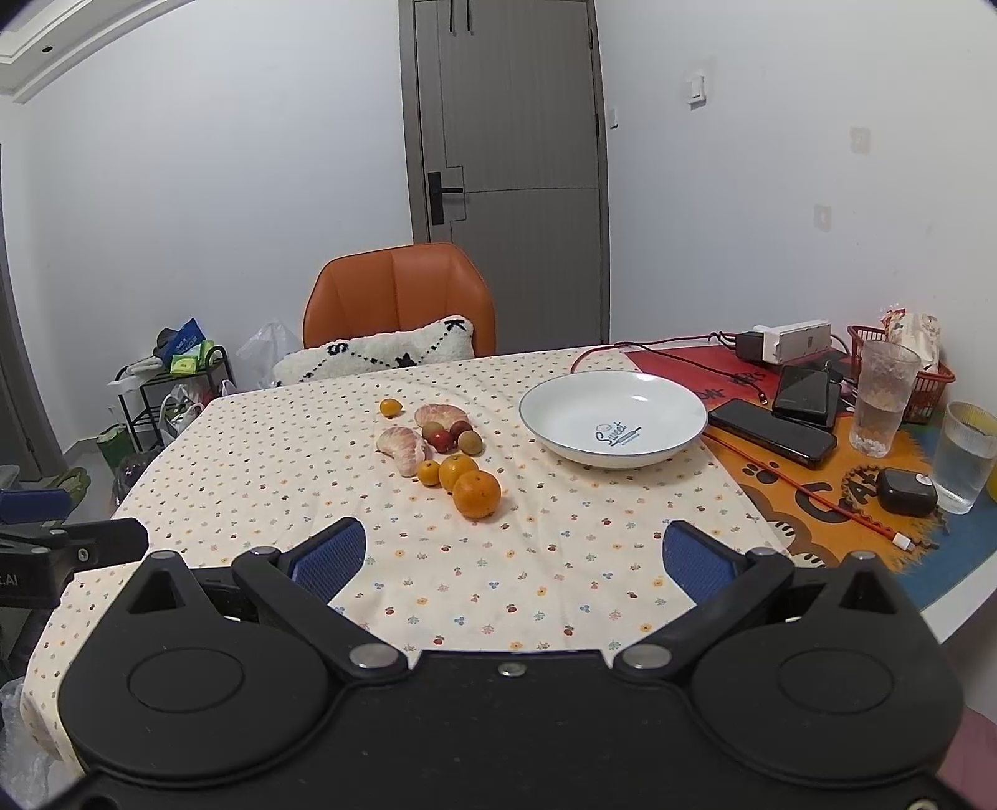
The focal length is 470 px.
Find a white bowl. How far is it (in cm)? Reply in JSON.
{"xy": [614, 420], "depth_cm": 54.2}
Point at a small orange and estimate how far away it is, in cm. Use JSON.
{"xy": [475, 490], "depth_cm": 39.3}
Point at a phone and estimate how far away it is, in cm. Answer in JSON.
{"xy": [797, 442], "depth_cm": 45.4}
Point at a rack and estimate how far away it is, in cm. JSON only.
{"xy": [216, 358], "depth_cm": 188.0}
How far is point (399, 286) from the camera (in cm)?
114.4
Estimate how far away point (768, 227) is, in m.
0.95
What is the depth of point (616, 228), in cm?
193.1
